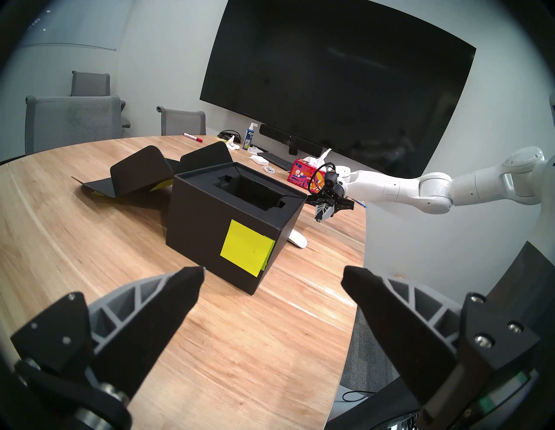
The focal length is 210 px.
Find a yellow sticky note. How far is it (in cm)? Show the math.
Location: (247, 248)
Edges: (225, 238), (267, 260)
Size in the image = √((267 - 225)² + (260 - 238)²) = 47 px
Real size ≈ 8.0 cm
Distance from the camera = focal length × real size / size in the image = 210 × 8.0 / 47 = 35.7 cm
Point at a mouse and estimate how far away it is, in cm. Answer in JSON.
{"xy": [297, 239], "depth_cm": 59.5}
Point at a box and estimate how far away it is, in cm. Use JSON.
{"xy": [226, 203], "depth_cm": 33.4}
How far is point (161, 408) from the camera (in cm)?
18.8
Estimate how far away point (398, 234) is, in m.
1.484
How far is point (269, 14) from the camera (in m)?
1.205
